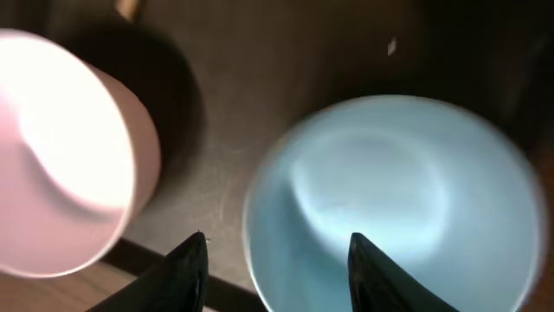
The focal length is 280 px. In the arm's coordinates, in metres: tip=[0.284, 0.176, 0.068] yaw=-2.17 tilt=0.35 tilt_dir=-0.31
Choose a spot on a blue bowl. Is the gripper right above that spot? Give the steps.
Blue bowl: at (395, 169)
Going straight down, the gripper lands at: (286, 204)
Offset right in the image ~ 0.061 m
Offset up in the image ~ 0.020 m
Image right, in the arm's axes = (cos(yaw), sin(yaw)) = (cos(-2.17), sin(-2.17)) = (-0.564, -0.826)
Image up, in the arm's axes = (-sin(yaw), cos(yaw)) = (0.826, -0.564)
Move = offset right * image right + offset up * image up = 0.061 * (-0.564, -0.826) + 0.020 * (0.826, -0.564) = (-0.018, -0.062) m
New position = tip + move = (0.284, 0.176) + (-0.018, -0.062) = (0.266, 0.114) m
Distance to move = sqrt((-0.018)**2 + (-0.062)**2) = 0.065 m
Lined up (within 0.02 m)? 0.065 >= 0.02, so no
